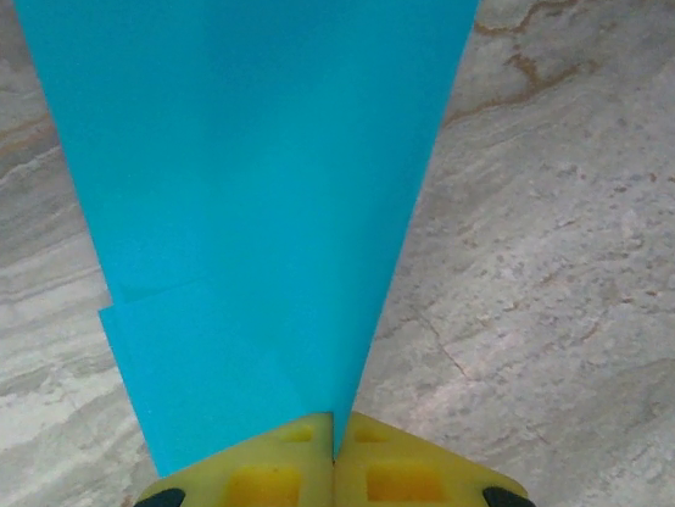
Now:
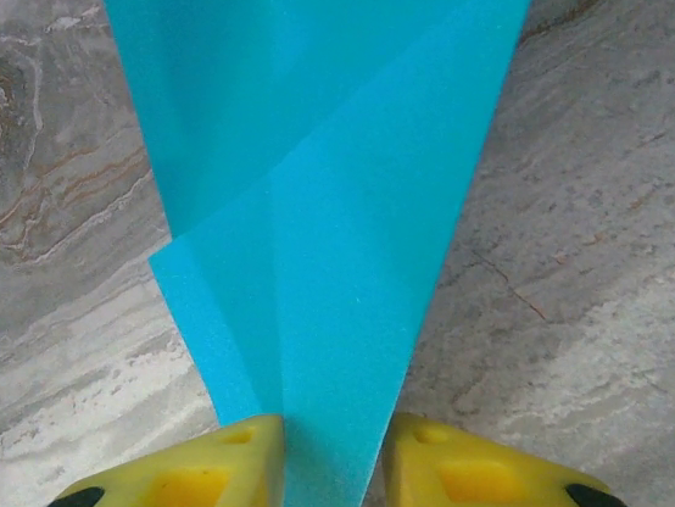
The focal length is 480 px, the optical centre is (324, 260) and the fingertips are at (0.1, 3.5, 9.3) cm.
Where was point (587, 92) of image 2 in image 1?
[523, 171]
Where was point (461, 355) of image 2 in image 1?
[389, 407]
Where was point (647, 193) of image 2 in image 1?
[556, 270]
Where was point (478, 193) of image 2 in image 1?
[423, 249]
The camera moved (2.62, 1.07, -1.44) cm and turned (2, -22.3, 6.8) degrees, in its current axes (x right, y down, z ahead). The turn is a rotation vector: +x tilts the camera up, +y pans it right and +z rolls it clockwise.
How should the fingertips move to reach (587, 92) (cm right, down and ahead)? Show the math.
Same point in image 1: (523, 171)
Lens distortion: small
Without the rotation = (523, 171) rotated by (-2, 22.3, -6.8) degrees = (781, 122)
Disparity in x = 781 - 587 = 194 px
Pixels from centre = 781 - 324 = 457 px
Depth = (focal length × move right - pixels from centre × move ahead) / disparity = (480 × 2.62 - 457 × (-1.44)) / 194 = (1257.6 - (-658.08)) / 194 = 1915.68 / 194 = 9.9 cm
Right of the camera = (x - centre x) × depth / focal length = (587 - 324) × 9.9 / 480 = 5.4 cm
Down from the camera = (y - centre y) × depth / focal length = (92 - 260) × 9.9 / 480 = -3.5 cm
From the fingertips = (right, down, depth) - fingertips = (5.4, -3.5, 9.9) - (0.1, 3.5, 9.3) = (5.3, -7.0, 0.6) cm
Between the fingers? no
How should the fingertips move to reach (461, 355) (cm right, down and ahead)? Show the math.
Same point in image 1: (389, 407)
Lens distortion: small
Without the rotation = (389, 407) rotated by (-2, 22.3, -6.8) degrees = (626, 427)
Disparity in x = 626 - 461 = 165 px
Pixels from centre = 626 - 324 = 302 px
Depth = (focal length × move right - pixels from centre × move ahead) / disparity = (480 × 2.62 - 302 × (-1.44)) / 165 = (1257.6 - (-434.88)) / 165 = 1692.48 / 165 = 10.3 cm
Right of the camera = (x - centre x) × depth / focal length = (461 - 324) × 10.3 / 480 = 2.9 cm
Down from the camera = (y - centre y) × depth / focal length = (355 - 260) × 10.3 / 480 = 2.0 cm
From the fingertips = (right, down, depth) - fingertips = (2.9, 2.0, 10.3) - (0.1, 3.5, 9.3) = (2.8, -1.5, 1.0) cm
Between the fingers? no
